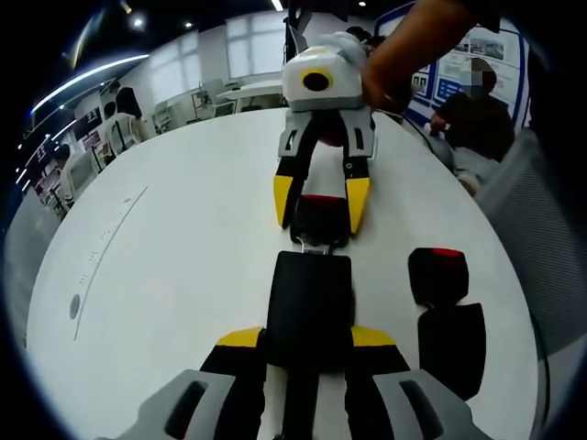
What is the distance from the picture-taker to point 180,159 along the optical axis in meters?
0.320

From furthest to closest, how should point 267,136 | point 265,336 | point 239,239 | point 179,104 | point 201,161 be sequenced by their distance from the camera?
point 179,104 > point 267,136 > point 201,161 > point 239,239 > point 265,336

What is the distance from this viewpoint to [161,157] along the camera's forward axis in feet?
1.165

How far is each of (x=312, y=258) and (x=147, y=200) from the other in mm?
292

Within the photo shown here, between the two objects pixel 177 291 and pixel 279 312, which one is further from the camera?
pixel 177 291

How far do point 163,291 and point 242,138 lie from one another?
13.01 inches

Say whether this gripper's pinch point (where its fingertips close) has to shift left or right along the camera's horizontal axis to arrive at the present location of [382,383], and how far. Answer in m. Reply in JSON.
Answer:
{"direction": "right", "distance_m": 0.026}

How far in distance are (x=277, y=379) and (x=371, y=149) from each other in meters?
0.197

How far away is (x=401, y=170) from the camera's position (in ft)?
0.850

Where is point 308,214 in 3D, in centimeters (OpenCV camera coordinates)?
(0.5, -1.5, 16.1)

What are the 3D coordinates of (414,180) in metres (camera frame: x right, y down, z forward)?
(0.163, -0.078, 0.241)

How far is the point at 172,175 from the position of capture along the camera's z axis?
279 mm

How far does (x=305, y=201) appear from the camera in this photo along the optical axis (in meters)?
0.169

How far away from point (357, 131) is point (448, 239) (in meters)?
0.151

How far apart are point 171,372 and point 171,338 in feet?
0.098

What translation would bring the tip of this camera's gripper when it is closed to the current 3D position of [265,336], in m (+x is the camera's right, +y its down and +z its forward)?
(-0.023, -0.003, -0.024)

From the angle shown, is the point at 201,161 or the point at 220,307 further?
the point at 201,161

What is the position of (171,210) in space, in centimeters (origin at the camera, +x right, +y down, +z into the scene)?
(-17.2, -3.1, 21.4)

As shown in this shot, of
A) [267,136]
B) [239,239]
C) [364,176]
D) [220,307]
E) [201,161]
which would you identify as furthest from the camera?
[267,136]

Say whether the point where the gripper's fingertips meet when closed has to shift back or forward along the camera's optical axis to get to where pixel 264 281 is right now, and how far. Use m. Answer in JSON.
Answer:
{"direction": "forward", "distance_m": 0.034}

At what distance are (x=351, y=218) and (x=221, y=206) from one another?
0.481ft

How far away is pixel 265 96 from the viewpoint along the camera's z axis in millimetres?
1959

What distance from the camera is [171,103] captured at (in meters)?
2.649

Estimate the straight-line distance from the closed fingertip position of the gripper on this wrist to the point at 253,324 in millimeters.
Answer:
41

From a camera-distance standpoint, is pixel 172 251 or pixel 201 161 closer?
pixel 172 251

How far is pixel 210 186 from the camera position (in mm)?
242

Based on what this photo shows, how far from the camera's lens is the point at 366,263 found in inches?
6.17
